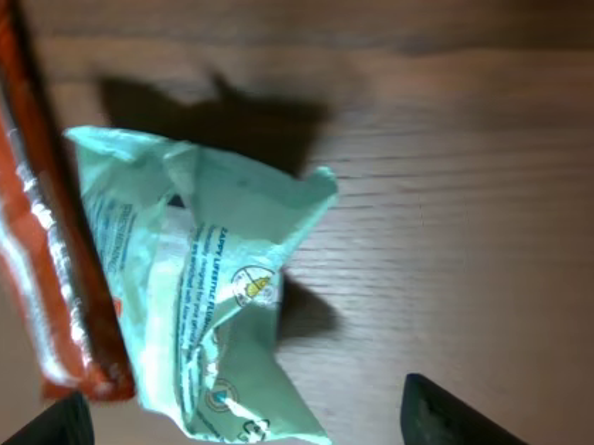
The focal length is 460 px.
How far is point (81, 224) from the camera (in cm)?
17.2
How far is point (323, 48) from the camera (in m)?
0.126
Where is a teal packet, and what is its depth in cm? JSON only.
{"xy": [203, 218], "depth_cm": 11.8}
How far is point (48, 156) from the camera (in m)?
0.158
